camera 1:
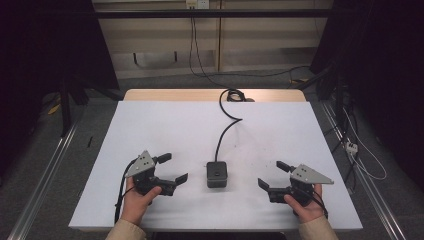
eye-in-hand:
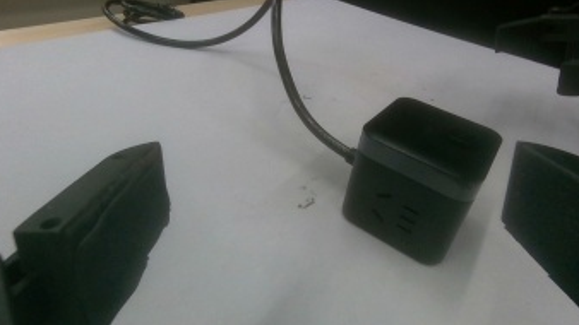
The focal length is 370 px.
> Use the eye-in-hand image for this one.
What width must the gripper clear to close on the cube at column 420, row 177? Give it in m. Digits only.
0.055
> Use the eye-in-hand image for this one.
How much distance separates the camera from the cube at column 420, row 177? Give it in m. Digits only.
0.168
